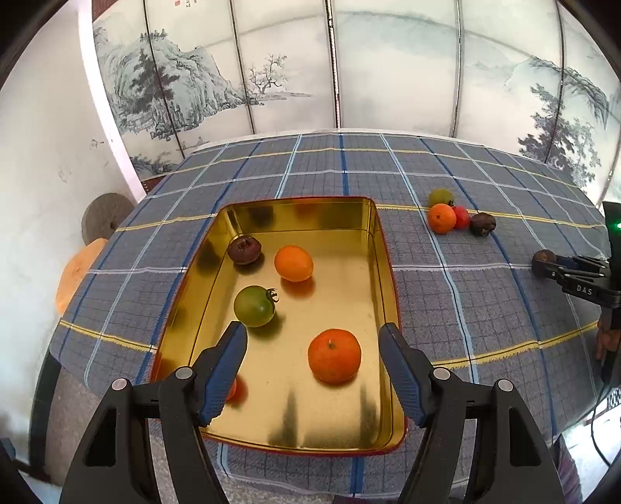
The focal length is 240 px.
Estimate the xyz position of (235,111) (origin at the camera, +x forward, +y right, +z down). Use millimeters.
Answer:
(996, -390, -770)

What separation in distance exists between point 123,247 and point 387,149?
0.551 metres

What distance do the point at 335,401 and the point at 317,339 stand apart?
0.053 metres

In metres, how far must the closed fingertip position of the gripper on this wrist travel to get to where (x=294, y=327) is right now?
0.082

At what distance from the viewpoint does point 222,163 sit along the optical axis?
0.483 m

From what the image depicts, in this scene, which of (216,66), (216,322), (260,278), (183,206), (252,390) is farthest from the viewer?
(216,66)

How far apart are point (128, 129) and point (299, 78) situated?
1.163 meters

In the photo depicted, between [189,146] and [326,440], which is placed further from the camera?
[189,146]

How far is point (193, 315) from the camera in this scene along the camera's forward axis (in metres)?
0.201

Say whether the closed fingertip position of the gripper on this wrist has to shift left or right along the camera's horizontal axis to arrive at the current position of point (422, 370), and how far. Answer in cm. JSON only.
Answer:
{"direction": "right", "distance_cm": 3.9}

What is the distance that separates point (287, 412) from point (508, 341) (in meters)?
0.213

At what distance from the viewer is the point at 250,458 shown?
130 mm

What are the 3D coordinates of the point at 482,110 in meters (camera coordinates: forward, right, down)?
(0.622, 0.684, -0.610)

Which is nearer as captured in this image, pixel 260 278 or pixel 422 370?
pixel 422 370

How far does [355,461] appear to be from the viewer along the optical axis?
0.124 metres

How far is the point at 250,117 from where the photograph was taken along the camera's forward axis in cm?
102.2

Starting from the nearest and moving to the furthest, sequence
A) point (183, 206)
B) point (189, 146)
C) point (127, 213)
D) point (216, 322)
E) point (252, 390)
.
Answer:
point (252, 390) → point (216, 322) → point (183, 206) → point (189, 146) → point (127, 213)

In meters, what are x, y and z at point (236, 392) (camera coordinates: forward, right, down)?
(0.170, -0.062, 0.108)

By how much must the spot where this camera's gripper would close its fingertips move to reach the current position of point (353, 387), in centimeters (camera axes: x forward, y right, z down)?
(3.6, 3.3, 6.3)

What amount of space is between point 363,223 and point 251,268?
0.451ft

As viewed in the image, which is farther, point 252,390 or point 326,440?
point 252,390

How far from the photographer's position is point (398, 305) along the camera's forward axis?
0.157 meters

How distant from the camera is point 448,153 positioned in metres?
0.440

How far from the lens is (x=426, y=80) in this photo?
62.7 centimetres

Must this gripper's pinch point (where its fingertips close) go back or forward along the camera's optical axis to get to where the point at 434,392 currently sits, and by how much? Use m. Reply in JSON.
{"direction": "back", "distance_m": 0.068}

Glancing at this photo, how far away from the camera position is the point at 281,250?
0.229 m

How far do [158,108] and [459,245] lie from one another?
5.009 feet
